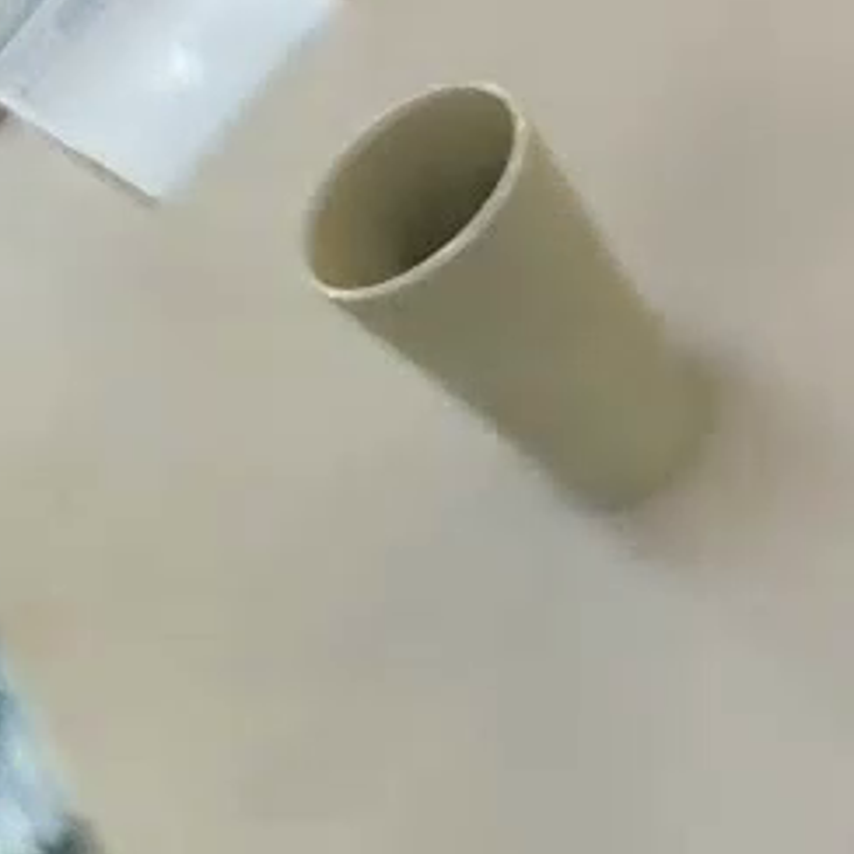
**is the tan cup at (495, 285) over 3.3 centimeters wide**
Yes

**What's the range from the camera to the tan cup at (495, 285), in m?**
Approximately 0.371 meters

